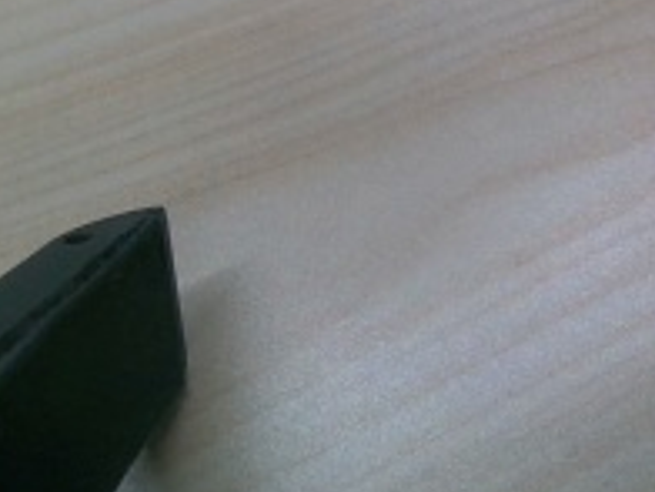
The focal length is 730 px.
Q: Guess how far pixel <579, 142> is from the lens. In inches, please. No need to be exact.
A: 4
Q: Estimate the camera's range to pixel <315, 366>. In inches, please. No need to be exact.
A: 4
Q: Say the depth of pixel <563, 162>. In inches, please. No need to be exact.
A: 4
Q: Tell me the distance from the camera to pixel <8, 179>. In inches, please. No need to be exact.
A: 5
